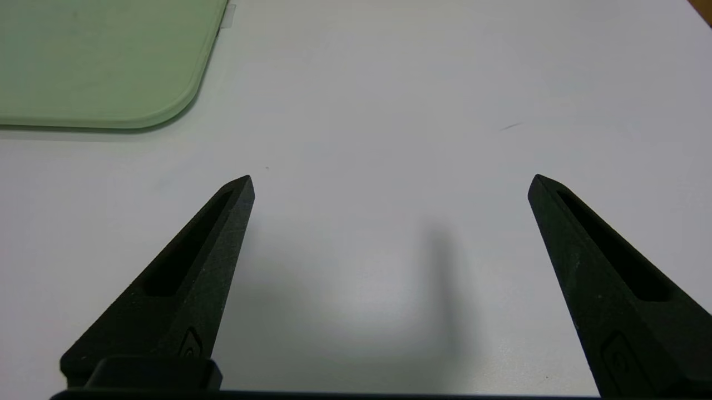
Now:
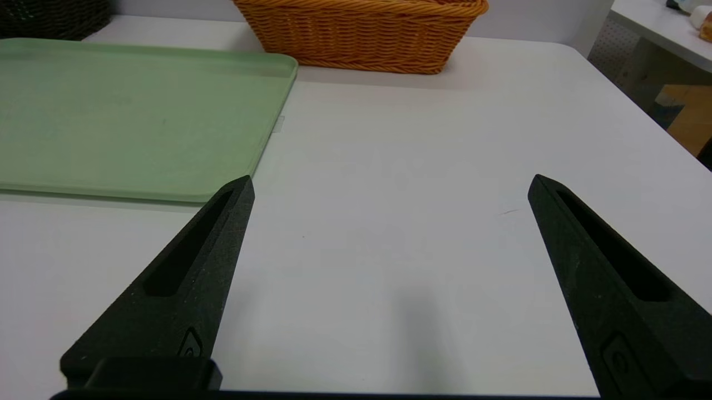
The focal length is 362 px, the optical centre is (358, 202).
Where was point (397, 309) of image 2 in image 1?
[383, 253]
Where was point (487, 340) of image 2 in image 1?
[484, 284]
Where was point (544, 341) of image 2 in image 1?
[546, 282]
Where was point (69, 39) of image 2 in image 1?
out of view
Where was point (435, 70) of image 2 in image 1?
out of view
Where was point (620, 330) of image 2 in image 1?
on the gripper
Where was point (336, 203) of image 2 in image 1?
[306, 121]
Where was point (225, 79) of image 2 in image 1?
out of view
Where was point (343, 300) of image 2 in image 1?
[320, 246]
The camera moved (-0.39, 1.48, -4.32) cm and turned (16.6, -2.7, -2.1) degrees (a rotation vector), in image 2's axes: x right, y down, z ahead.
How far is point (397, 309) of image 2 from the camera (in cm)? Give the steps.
Match in image 1: (383, 253)
Lens distortion: small
With the camera's turn undone = (383, 253) rotated by (-16.6, 2.7, 2.1) degrees = (399, 370)
Shift in y = 370 - 309 = 61 px
Pixels from centre = 370 - 202 = 168 px
Depth = (focal length * move down - pixels from centre * move ahead) / shift = (362 * 1.48 - 168 * (-4.32)) / 61 = (535.76 - (-725.76)) / 61 = 1261.52 / 61 = 20.7 cm
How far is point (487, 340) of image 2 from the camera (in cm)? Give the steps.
Match in image 1: (484, 284)
Lens distortion: small
With the camera's turn undone = (484, 284) rotated by (-16.6, 2.7, 2.1) degrees = (515, 415)
Shift in y = 415 - 340 = 75 px
Pixels from centre = 415 - 202 = 213 px
Depth = (focal length * move down - pixels from centre * move ahead) / shift = (362 * 1.48 - 213 * (-4.32)) / 75 = (535.76 - (-920.16)) / 75 = 1455.92 / 75 = 19.4 cm
